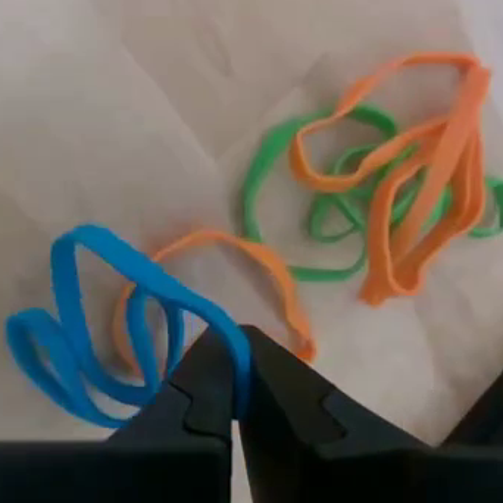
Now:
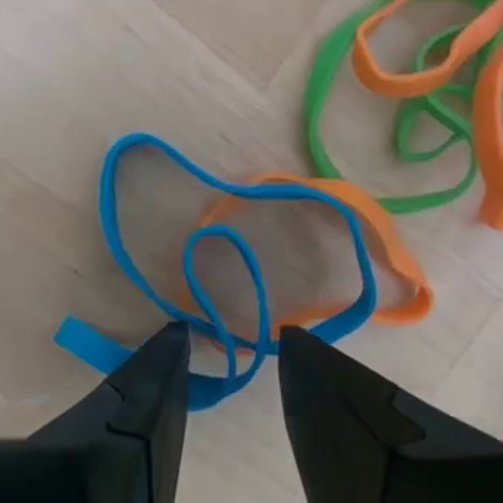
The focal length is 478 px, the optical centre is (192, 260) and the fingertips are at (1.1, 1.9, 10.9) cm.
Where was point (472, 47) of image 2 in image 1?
[375, 165]
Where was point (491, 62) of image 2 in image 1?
[387, 180]
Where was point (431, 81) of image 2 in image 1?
[343, 184]
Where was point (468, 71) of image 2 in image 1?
[370, 182]
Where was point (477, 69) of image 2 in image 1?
[376, 182]
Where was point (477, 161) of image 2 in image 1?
[366, 251]
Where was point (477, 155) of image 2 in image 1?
[367, 247]
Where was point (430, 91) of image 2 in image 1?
[340, 191]
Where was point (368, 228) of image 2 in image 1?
[277, 288]
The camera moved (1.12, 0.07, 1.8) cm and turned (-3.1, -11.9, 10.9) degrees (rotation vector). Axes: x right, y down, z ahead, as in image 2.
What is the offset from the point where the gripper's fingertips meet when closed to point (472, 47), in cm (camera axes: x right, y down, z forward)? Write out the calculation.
Match in image 1: (375, 165)
Lens distortion: small
With the camera's turn undone = (375, 165) rotated by (3.1, 11.9, -10.9) degrees = (476, 79)
Disparity in y = 79 - 47 = 32 px
Pixels from centre = 79 - 260 = -181 px
Depth = (focal length * move down - pixels from centre * move ahead) / disparity = (478 * 0.07 - (-181) * 1.8) / 32 = (33.46 - (-325.8)) / 32 = 359.26 / 32 = 11.2 cm
Right of the camera = (x - centre x) * depth / focal length = (472 - 192) * 11.2 / 478 = 6.6 cm
Down from the camera = (y - centre y) * depth / focal length = (47 - 260) * 11.2 / 478 = -5.0 cm
From the fingertips = (right, down, depth) - fingertips = (6.6, -5.0, 11.2) - (1.1, 1.9, 10.9) = (5.5, -6.9, 0.3) cm
Is that point where the fingertips would close? no
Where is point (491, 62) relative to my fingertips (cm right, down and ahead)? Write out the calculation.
Match in image 1: (387, 180)
Lens distortion: small
With the camera's turn undone = (387, 180) rotated by (3.1, 11.9, -10.9) degrees = (494, 92)
Disparity in y = 92 - 62 = 30 px
Pixels from centre = 92 - 260 = -168 px
Depth = (focal length * move down - pixels from centre * move ahead) / disparity = (478 * 0.07 - (-168) * 1.8) / 30 = (33.46 - (-302.4)) / 30 = 335.86 / 30 = 11.2 cm
Right of the camera = (x - centre x) * depth / focal length = (491 - 192) * 11.2 / 478 = 7.0 cm
Down from the camera = (y - centre y) * depth / focal length = (62 - 260) * 11.2 / 478 = -4.6 cm
From the fingertips = (right, down, depth) - fingertips = (7.0, -4.6, 11.2) - (1.1, 1.9, 10.9) = (5.9, -6.5, 0.3) cm
Is that point where the fingertips would close? no
